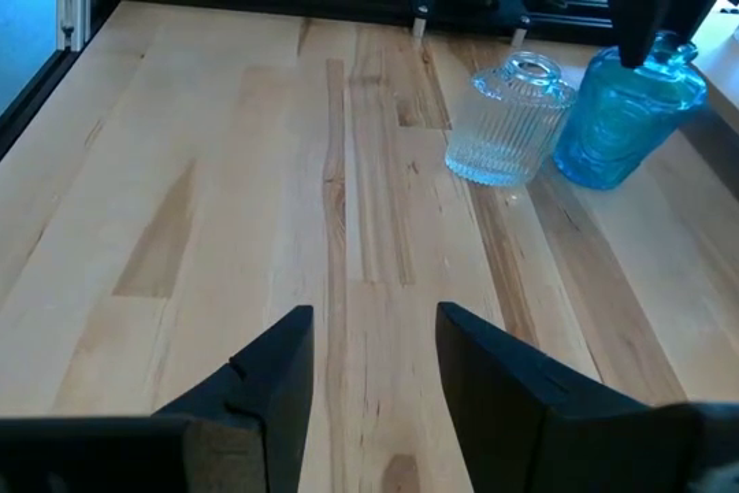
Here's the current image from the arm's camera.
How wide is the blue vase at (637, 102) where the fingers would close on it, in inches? Roughly 2.7 in.
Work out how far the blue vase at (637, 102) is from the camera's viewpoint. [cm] About 27.5 cm from the camera.
